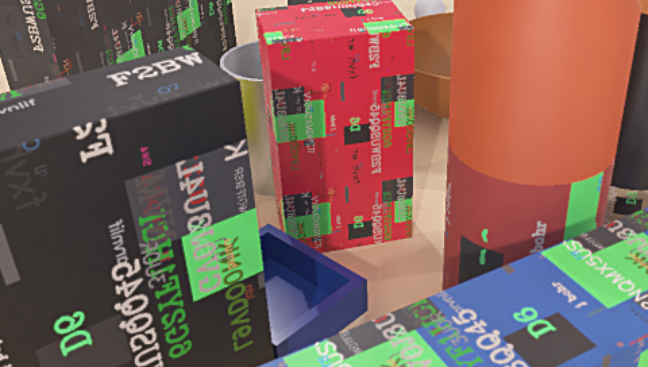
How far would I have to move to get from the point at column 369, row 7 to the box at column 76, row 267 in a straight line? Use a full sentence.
Taking depth into account, the point at column 369, row 7 and the box at column 76, row 267 are 281 mm apart.
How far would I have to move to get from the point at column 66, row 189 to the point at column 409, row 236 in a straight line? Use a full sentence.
Taking depth into account, the point at column 66, row 189 and the point at column 409, row 236 are 314 mm apart.
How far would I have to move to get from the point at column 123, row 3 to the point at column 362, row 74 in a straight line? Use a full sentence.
Taking depth into account, the point at column 123, row 3 and the point at column 362, row 74 are 273 mm apart.
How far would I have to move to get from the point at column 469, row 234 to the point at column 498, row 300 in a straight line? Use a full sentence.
Taking depth into account, the point at column 469, row 234 and the point at column 498, row 300 are 106 mm apart.
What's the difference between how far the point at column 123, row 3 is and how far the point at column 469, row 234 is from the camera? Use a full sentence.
Along the optical axis, the point at column 123, row 3 is offset behind the point at column 469, row 234 by 278 mm.
